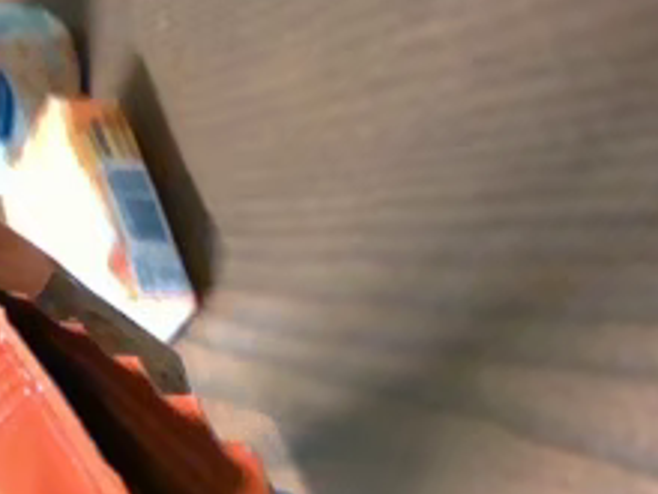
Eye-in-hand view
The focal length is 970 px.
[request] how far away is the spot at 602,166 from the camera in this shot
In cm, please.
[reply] Looks like 16.6 cm.
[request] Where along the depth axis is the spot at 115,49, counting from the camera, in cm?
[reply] Around 29.0 cm.
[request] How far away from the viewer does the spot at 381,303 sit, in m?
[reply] About 0.204 m.
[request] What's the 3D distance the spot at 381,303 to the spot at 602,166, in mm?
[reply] Close to 55 mm.
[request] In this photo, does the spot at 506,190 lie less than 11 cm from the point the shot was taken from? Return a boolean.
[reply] False
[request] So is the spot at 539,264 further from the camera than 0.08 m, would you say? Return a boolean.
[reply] True
